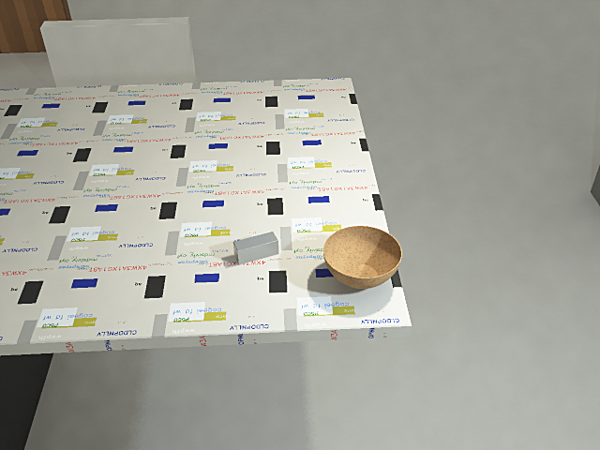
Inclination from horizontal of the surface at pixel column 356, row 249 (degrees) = 49
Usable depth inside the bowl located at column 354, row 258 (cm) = 5.9
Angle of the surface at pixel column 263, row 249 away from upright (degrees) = 1
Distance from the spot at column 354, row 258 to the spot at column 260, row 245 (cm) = 17.2
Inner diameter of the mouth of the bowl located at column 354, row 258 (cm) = 13.1
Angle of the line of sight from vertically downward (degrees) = 50
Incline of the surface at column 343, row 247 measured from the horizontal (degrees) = 55
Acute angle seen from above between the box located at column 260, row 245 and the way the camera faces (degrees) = 69
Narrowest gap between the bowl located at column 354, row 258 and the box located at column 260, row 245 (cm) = 9.5
